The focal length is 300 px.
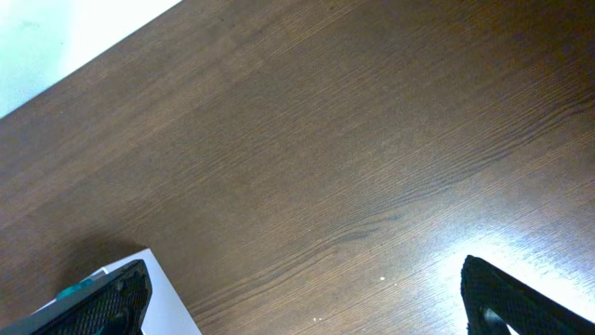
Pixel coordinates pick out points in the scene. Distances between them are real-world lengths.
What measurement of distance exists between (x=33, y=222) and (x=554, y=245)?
28.62 inches

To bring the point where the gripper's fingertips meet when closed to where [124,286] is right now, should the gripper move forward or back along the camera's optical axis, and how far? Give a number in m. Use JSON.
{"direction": "back", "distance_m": 0.017}

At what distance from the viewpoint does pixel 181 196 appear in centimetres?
42.7

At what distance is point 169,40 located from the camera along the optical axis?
1.430ft

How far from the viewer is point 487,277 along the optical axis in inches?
3.09

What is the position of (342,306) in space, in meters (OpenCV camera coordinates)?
(0.064, 0.188, 0.403)

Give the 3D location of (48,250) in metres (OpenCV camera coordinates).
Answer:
(-0.365, 0.125, 0.443)

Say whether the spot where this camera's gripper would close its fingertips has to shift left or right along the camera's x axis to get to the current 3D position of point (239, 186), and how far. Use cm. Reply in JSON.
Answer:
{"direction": "left", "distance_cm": 7.7}

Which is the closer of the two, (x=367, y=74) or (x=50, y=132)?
(x=367, y=74)

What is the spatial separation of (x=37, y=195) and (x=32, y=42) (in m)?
0.22

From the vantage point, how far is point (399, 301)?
397 millimetres

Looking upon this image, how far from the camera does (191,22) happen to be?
434mm

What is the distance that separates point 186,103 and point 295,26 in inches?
7.42

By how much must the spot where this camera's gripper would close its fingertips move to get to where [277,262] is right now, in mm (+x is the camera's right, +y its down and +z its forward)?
(-23, 97, 317)

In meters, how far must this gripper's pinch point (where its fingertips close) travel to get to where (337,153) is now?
0.32

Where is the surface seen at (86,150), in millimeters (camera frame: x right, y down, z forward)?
(-307, -24, 442)

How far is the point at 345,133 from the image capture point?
410 mm

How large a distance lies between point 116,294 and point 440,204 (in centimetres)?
39.9

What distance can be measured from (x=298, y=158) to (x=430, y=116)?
0.18 m

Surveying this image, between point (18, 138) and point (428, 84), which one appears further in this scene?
point (18, 138)

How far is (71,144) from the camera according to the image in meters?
0.45

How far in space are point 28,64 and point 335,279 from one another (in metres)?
0.50

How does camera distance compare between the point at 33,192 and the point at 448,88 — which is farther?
the point at 33,192

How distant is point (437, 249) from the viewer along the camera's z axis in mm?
395

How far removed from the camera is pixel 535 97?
0.39m
